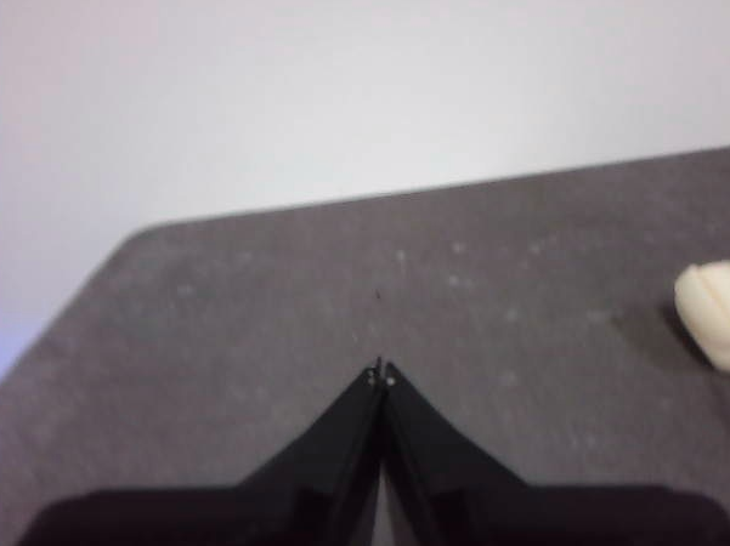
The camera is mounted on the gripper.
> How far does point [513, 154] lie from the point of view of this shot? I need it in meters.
0.752 m
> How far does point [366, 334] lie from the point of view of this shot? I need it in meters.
0.485 m
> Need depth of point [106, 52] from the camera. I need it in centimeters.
68.6 cm
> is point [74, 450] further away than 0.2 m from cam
yes
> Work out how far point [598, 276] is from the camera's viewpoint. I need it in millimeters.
513 mm
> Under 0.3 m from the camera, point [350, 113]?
no
